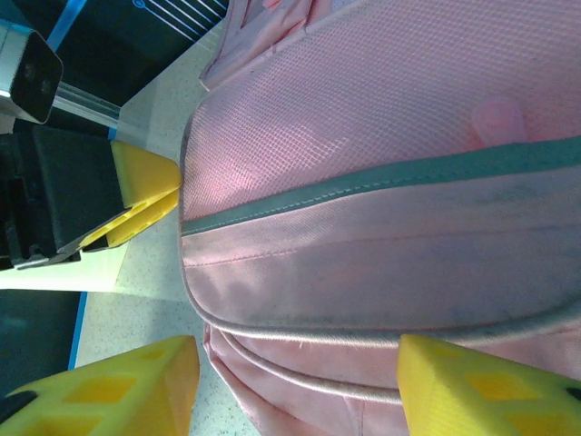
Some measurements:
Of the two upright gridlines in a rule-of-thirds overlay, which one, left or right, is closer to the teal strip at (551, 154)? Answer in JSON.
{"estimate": "right"}

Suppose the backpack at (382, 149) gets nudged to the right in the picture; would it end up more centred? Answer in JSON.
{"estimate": "no"}

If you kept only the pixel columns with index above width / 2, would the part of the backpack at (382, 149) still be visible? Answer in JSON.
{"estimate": "yes"}

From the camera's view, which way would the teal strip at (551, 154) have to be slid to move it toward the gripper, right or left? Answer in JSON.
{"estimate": "left"}

